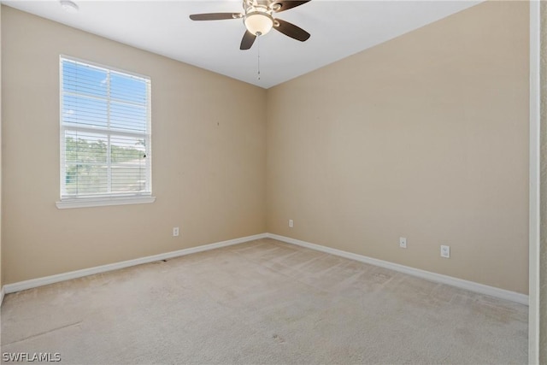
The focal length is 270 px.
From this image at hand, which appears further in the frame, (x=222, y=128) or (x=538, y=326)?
(x=222, y=128)

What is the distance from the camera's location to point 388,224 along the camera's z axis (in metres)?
3.33

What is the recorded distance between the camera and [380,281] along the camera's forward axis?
293cm

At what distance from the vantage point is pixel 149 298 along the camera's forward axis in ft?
8.31

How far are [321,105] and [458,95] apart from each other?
1.76m

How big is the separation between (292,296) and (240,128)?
2917 millimetres

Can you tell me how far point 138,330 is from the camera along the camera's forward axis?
204 cm

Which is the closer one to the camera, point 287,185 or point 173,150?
point 173,150

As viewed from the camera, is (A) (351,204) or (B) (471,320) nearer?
(B) (471,320)

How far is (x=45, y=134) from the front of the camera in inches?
111

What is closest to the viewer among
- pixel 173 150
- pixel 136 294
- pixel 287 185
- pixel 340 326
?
pixel 340 326

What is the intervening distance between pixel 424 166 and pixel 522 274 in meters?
1.29

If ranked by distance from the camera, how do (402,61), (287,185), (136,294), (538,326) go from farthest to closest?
(287,185) → (402,61) → (136,294) → (538,326)

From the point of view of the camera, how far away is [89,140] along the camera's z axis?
10.2 feet

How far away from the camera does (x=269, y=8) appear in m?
2.19

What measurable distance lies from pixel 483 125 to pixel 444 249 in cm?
131

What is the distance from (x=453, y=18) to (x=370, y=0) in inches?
37.4

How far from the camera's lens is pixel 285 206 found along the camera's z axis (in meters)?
4.65

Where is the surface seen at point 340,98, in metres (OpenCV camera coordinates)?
(0.94, -1.18, 3.80)

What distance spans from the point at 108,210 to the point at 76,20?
208cm

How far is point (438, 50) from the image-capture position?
2869 mm

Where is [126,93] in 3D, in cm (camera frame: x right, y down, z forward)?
(-184, -112, 340)

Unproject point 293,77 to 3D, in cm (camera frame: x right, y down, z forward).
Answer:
(33, -172, 443)
